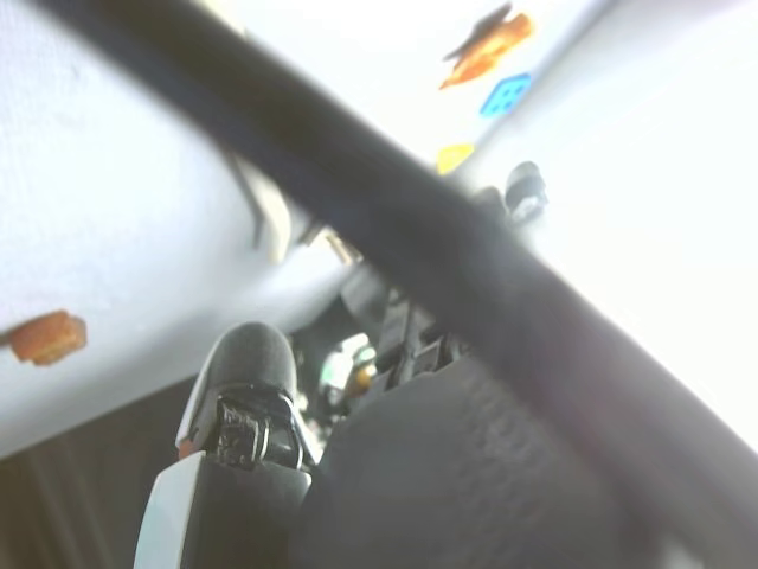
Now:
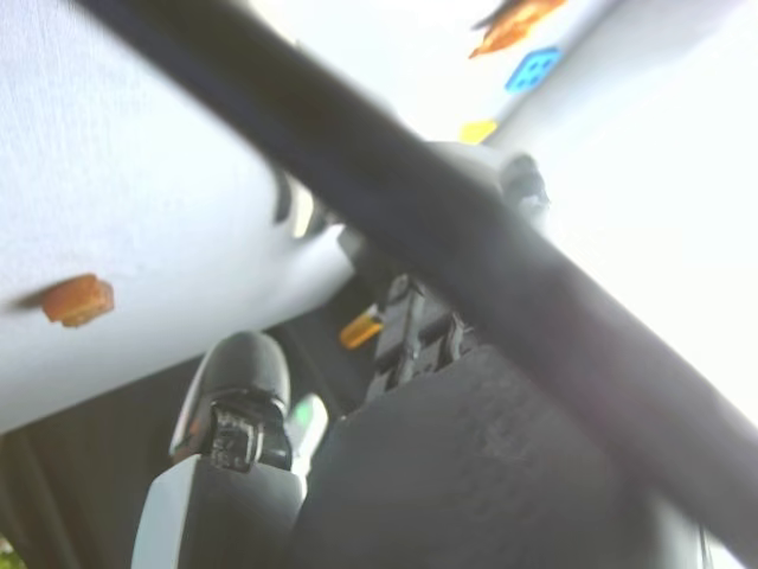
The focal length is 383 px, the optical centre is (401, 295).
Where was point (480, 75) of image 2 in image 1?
[453, 102]
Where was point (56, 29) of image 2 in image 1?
[7, 82]
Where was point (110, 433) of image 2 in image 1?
[91, 463]
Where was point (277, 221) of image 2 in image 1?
[255, 246]
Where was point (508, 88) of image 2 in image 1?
[483, 113]
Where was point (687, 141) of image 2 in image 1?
[659, 162]
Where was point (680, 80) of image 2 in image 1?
[650, 103]
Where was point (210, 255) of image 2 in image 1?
[186, 285]
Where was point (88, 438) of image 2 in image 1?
[68, 469]
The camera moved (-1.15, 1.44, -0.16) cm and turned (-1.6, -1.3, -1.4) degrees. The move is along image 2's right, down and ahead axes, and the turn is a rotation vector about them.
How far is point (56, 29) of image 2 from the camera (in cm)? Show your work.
In image 1: (7, 82)
Lens distortion: too large to triangulate
Depth ~ 14.3 cm
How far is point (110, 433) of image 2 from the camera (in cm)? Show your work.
In image 1: (91, 463)
Lens distortion: small
Corrected for the turn = (91, 463) rotated by (1.6, 1.3, 1.4) degrees = (105, 440)
Disparity in y = 440 - 433 = 7 px, too small to triangulate
Depth ~ 64.9 cm
